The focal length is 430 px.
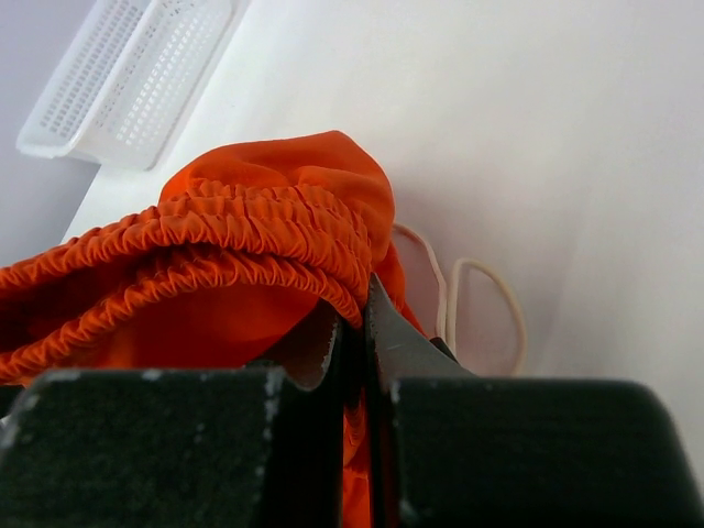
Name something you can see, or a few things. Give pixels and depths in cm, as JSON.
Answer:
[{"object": "white drawstring", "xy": [505, 285], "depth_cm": 27.6}]

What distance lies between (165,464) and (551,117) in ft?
1.18

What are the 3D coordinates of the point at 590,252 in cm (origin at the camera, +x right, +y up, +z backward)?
(14.5, 0.3, -26.6)

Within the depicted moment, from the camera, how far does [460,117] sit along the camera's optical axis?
1.246 ft

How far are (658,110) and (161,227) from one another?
1.060 ft

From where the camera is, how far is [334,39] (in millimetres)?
550

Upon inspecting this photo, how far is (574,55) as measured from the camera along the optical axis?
343 millimetres

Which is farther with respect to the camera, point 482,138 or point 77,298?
point 482,138

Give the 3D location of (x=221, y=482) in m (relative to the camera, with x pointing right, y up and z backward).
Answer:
(-0.011, -0.018, -0.033)

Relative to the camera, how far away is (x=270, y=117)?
553mm

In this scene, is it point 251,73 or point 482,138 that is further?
point 251,73

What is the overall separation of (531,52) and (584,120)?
0.10 metres

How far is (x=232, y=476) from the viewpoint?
3.3cm

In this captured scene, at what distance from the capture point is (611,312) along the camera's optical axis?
0.792 ft

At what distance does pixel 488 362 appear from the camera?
262mm

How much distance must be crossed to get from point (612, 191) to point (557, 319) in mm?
96

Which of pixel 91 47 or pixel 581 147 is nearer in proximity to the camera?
pixel 581 147

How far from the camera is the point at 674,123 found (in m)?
0.28
